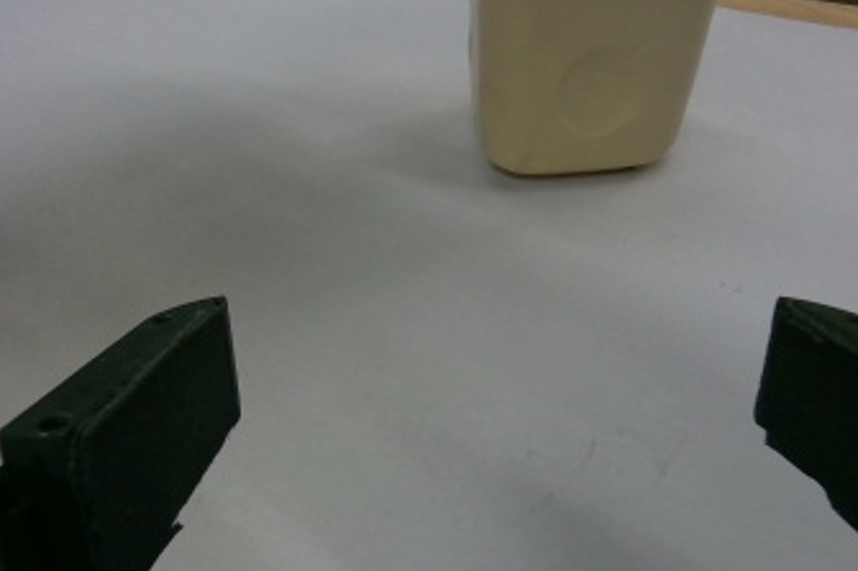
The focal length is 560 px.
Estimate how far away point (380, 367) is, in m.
0.175
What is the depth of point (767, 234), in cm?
20.5
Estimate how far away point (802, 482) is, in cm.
14.1
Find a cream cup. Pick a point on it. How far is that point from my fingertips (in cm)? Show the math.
Where the fingertips would meet: at (488, 311), depth: about 11.2 cm
Cream cup: at (587, 67), depth: about 19.7 cm
Forward = object depth - fingertip depth = 19.7 - 11.2 = 8.5 cm
Right of the fingertips: about 4.2 cm
Down from the fingertips: about -8.1 cm
Total distance = sqrt(forward^2 + right^2 + down^2) = sqrt(8.5^2 + 4.2^2 + (-8.1)^2) = 12.5 cm
